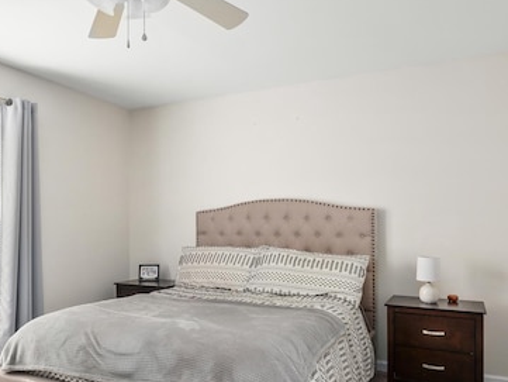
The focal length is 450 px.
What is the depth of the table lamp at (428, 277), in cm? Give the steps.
Edges: (427, 256), (427, 304)
True size ≈ 33.0 cm
Apparent size = 304 - 256 = 48 px
Distance = focal length * true size / apparent size = 450 * 33.0 / 48 = 309.4 cm
